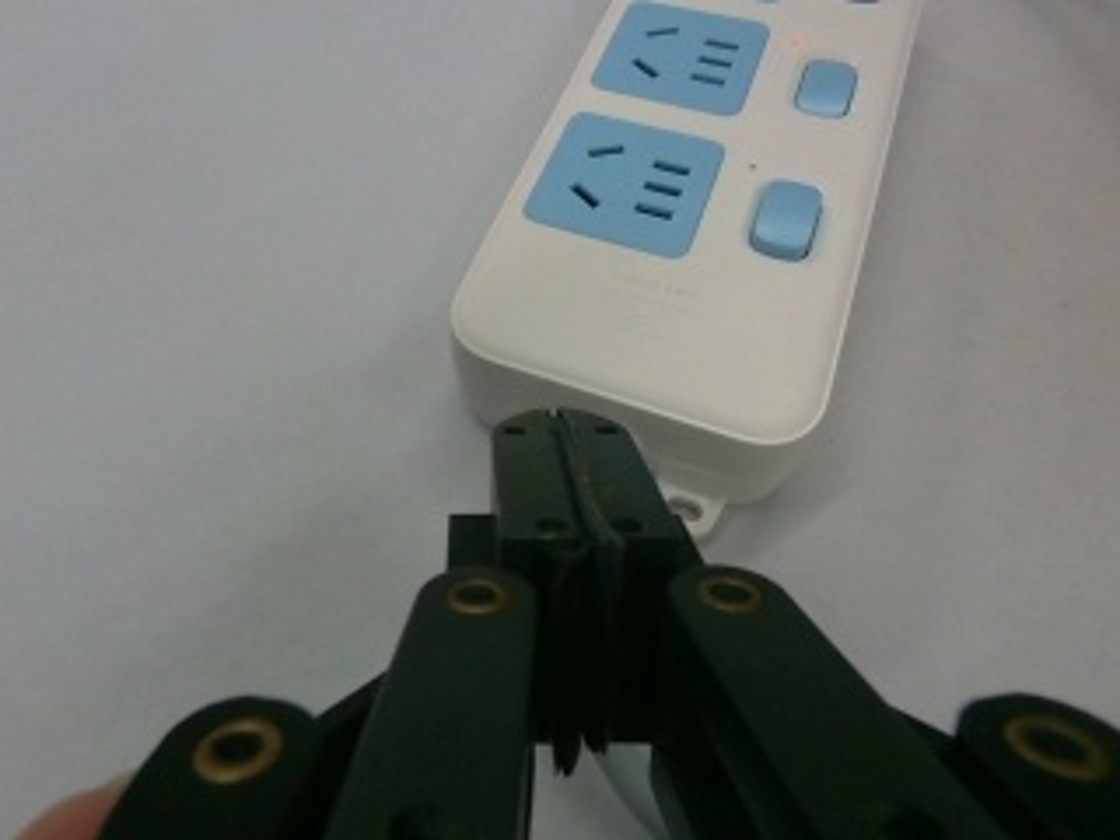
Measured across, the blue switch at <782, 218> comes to 12 mm.
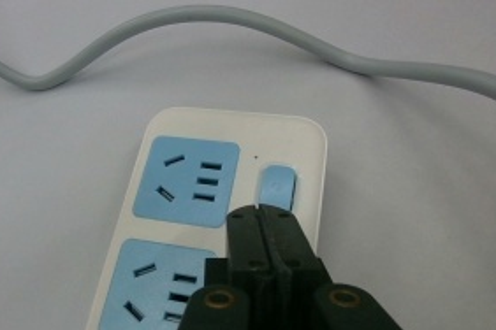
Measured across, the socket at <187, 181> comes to 34 mm.
